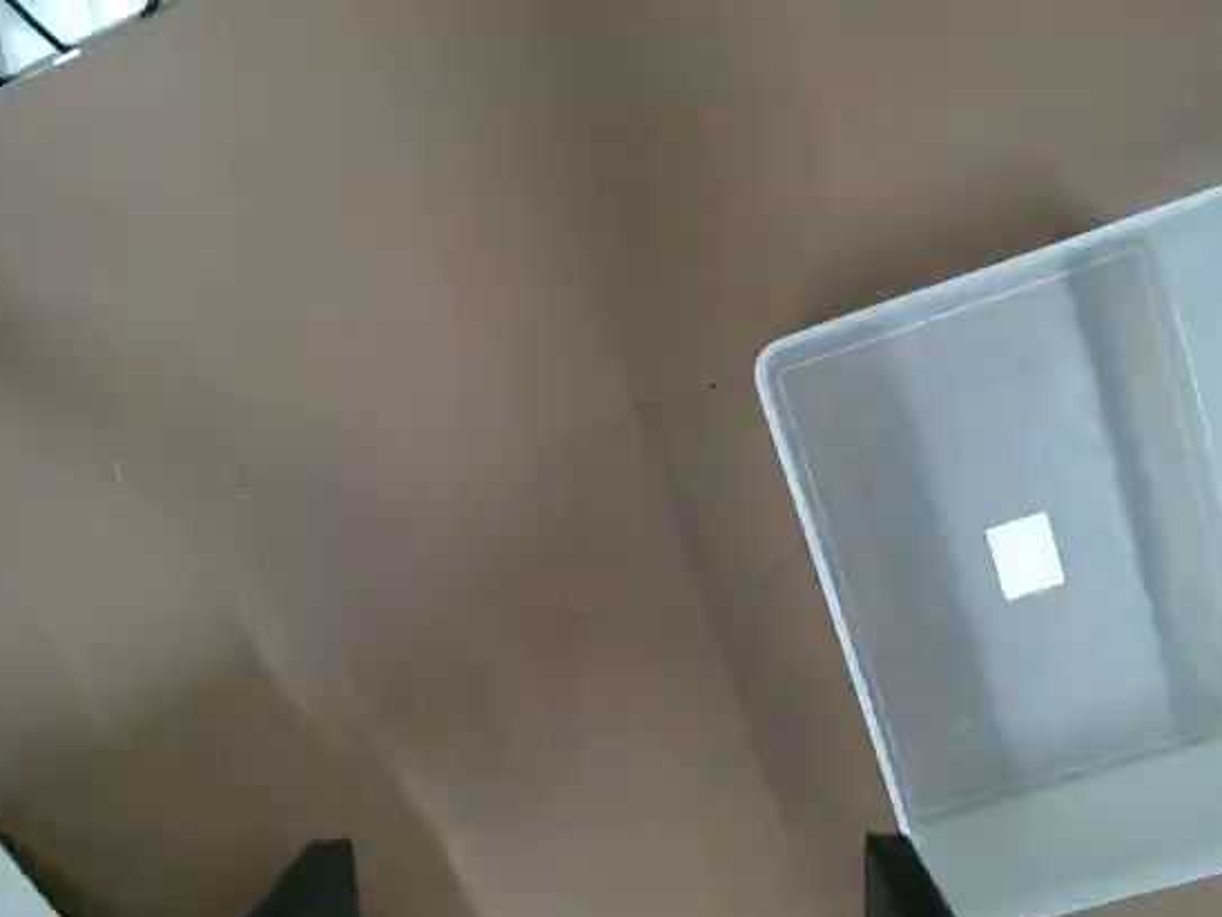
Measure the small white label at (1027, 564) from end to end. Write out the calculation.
True size ≈ 4.4 cm
Endpoints: (1015, 521), (1035, 592)
Size in the image = √((1035 − 1015)² + (592 − 521)²) = 74 px
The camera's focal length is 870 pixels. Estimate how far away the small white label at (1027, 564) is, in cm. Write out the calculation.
Depth = focal length × true size / size in the image = 870 × 4.4 / 74 = 51.7 cm
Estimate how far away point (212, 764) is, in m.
0.560
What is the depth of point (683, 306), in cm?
48.6
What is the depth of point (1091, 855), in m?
0.467
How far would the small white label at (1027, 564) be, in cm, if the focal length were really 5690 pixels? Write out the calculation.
Depth = focal length × true size / size in the image = 5690 × 4.4 / 74 = 338.3 cm
